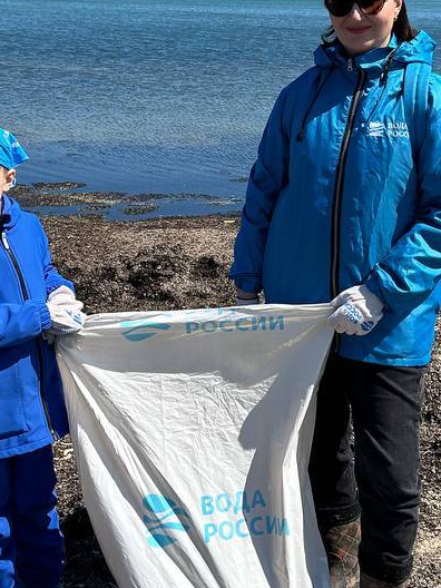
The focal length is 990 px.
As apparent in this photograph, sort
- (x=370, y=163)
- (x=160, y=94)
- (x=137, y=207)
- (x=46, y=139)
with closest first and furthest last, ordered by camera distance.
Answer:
(x=370, y=163) < (x=137, y=207) < (x=46, y=139) < (x=160, y=94)

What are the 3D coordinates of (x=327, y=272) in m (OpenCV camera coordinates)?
(0.37, -0.08, 3.41)

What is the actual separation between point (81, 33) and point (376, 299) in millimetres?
74810

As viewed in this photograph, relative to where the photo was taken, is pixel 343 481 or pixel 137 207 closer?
pixel 343 481

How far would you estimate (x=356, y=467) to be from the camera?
3.59m

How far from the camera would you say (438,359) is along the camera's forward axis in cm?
696

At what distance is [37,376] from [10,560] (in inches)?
28.0

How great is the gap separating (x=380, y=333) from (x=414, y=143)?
65 centimetres

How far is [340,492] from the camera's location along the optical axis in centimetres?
395

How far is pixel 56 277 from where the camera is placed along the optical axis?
3.77m

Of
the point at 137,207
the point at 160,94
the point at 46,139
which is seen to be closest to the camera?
the point at 137,207

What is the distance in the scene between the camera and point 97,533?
3.60 m

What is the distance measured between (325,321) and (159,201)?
12177 mm

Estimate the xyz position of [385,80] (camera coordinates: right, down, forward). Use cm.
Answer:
(56, -72, 327)

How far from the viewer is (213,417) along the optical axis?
361 cm

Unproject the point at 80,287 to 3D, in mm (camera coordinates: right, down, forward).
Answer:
(-1258, -65, 8965)

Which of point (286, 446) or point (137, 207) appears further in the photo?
point (137, 207)

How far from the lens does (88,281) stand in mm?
9171

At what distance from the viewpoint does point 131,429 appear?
11.7 ft

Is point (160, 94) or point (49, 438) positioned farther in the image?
point (160, 94)

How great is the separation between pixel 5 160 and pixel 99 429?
3.30ft

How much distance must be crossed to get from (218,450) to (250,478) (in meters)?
0.15

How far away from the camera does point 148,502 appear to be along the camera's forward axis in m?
3.58
